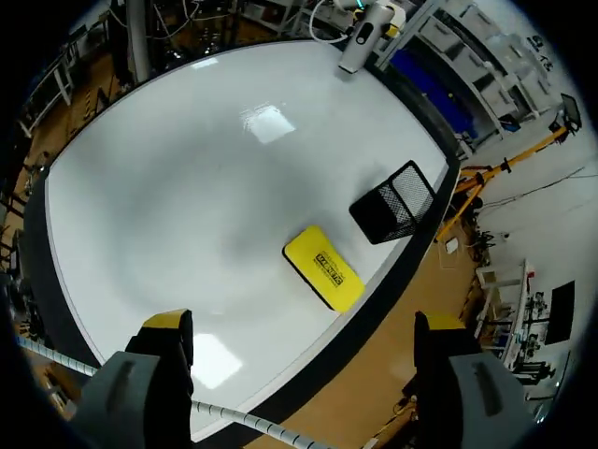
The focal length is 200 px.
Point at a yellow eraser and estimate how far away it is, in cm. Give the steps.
Position in the image: (310, 252)
Edges: (309, 284), (341, 257)
Apparent span = √((341 - 309)² + (284 - 257)²) = 42 px
Actual span ≈ 5.2 cm
Distance from the camera = focal length · actual span / apparent span = 200 · 5.2 / 42 = 24.8 cm
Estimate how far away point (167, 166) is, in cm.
21.9
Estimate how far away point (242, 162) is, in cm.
25.5
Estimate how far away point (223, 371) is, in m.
0.18
